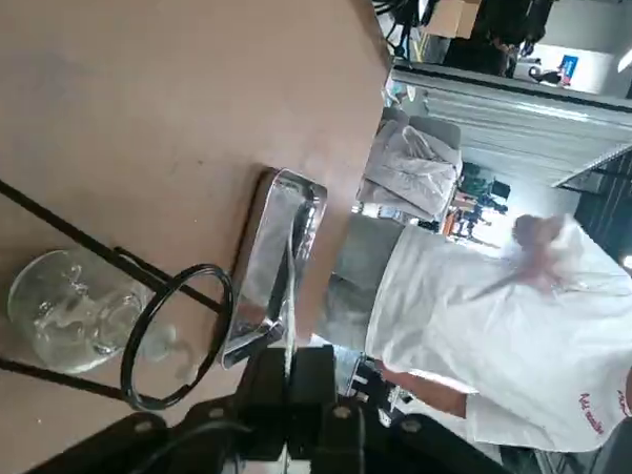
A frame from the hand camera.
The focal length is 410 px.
the point at 23,88 distance from viewpoint: 8.7 inches
camera range to the point at 532,426: 35.9 inches
farther from lens, the point at 194,253 or the point at 108,199: the point at 194,253
closer to viewer the point at 227,192 vs the point at 119,57: the point at 119,57
